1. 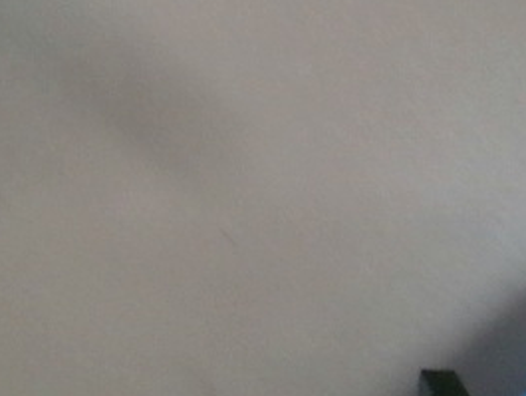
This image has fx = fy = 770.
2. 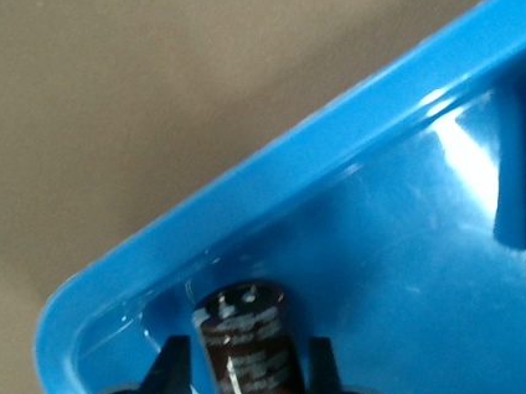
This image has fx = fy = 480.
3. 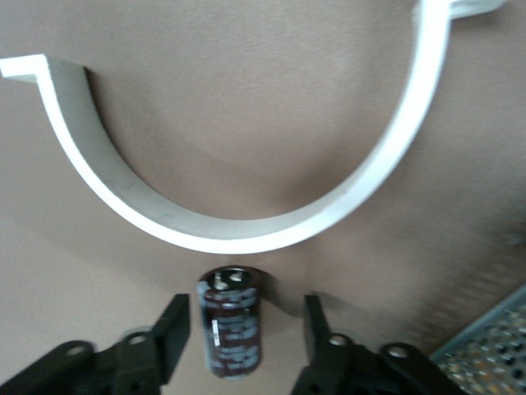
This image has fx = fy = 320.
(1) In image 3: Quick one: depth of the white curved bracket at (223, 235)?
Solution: 5.6 in.
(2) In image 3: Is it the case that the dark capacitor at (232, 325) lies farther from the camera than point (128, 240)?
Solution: Nope.
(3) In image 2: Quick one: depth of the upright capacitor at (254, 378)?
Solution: 5.5 in.
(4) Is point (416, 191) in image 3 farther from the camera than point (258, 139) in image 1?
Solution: Nope.
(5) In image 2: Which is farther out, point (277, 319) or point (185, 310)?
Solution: Point (185, 310).
